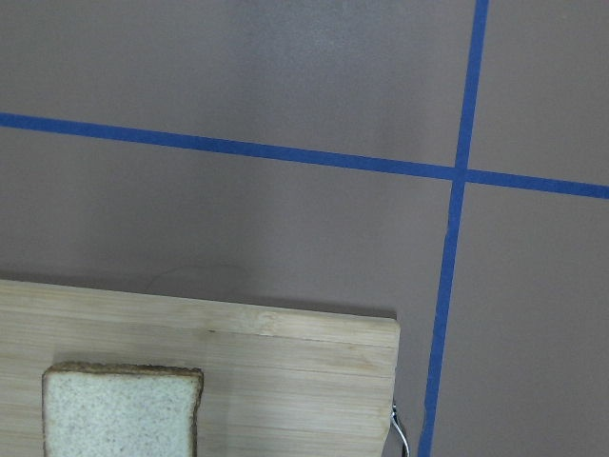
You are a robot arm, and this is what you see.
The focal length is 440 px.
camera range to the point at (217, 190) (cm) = 33
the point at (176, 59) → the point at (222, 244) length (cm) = 14
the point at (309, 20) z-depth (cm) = 33
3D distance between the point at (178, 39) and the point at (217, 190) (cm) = 12
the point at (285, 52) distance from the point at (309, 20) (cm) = 3
